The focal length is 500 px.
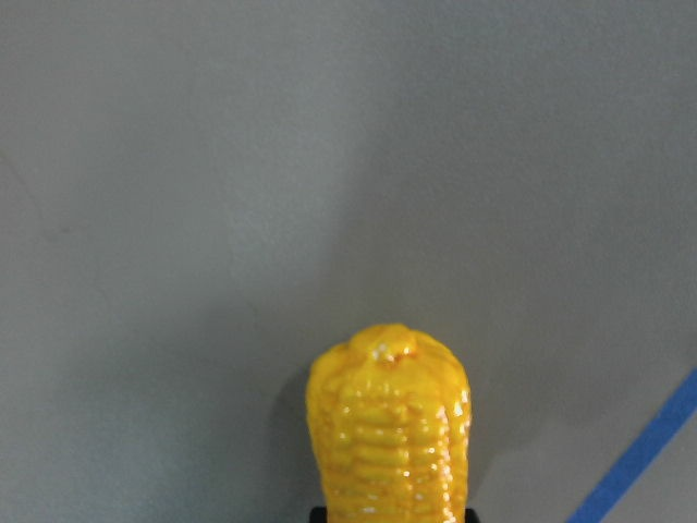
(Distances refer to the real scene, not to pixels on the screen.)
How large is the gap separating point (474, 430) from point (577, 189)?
7.9 centimetres

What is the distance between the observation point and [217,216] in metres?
0.14

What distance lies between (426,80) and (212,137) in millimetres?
60

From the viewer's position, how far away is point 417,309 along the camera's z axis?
0.15m

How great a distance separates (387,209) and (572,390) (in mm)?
80

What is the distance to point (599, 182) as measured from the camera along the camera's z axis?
0.462 feet

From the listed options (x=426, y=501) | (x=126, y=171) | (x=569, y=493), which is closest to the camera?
(x=426, y=501)

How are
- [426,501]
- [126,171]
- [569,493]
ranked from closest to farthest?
1. [426,501]
2. [126,171]
3. [569,493]

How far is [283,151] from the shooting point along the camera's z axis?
0.14 metres

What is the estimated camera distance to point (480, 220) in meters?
0.14

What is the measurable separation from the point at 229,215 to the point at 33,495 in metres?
0.11

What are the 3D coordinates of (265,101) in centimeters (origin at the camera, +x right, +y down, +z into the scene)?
(-2.3, -4.3, 13.7)

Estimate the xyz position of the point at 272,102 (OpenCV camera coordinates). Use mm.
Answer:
(-21, -43, 137)

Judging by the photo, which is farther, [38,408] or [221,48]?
[38,408]

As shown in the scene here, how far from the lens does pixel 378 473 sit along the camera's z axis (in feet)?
0.38

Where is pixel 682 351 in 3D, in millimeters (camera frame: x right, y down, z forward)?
(101, 28, 151)

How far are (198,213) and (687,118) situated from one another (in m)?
0.14

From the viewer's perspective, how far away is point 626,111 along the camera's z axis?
137mm

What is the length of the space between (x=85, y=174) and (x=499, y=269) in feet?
0.40

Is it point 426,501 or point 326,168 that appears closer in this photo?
point 426,501

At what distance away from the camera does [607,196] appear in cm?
14.2

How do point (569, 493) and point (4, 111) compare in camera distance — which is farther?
point (569, 493)

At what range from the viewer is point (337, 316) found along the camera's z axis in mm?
149
